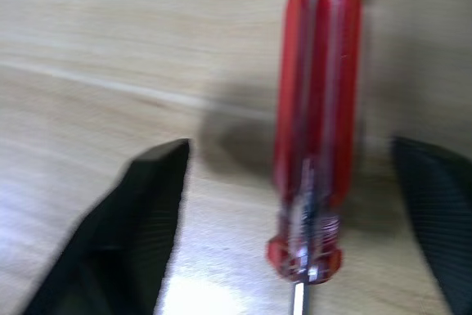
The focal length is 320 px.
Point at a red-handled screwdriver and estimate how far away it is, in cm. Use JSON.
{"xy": [317, 110], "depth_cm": 9.2}
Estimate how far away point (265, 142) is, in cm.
11.0
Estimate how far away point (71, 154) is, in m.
0.124
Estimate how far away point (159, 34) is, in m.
0.120
